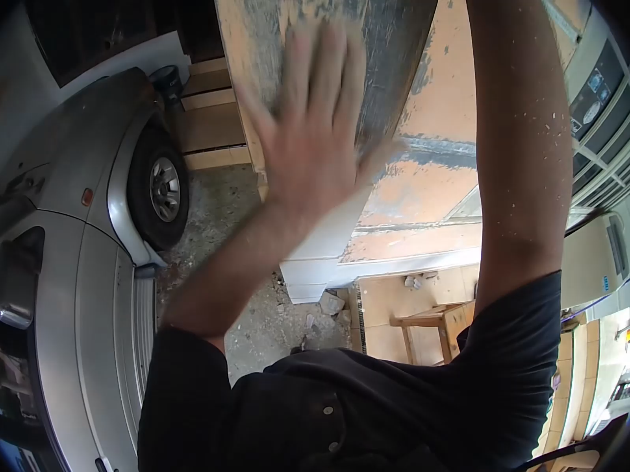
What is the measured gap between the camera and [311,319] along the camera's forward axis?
1447mm

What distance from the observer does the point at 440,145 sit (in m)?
0.364

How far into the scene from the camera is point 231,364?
4.325 feet

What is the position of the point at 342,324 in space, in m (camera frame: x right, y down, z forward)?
(0.175, 0.557, 1.441)

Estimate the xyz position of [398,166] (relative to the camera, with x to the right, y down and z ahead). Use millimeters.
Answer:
(151, -125, 404)

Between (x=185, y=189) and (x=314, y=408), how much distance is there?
1.789 meters

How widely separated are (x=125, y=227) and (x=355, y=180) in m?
1.157

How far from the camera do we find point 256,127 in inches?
7.54

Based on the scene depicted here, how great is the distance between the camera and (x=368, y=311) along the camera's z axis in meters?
1.239

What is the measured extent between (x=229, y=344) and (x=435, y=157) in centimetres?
148.4

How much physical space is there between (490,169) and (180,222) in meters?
1.779

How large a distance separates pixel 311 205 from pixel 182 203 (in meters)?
1.649

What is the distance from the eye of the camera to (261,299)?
1449 millimetres

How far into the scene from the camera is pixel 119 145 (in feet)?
2.575

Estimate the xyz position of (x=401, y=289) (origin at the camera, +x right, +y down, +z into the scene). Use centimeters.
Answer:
(49.1, 30.2, 128.8)

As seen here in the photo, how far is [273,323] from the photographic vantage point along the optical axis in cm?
142.2

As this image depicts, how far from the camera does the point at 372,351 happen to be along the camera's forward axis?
1.124 metres
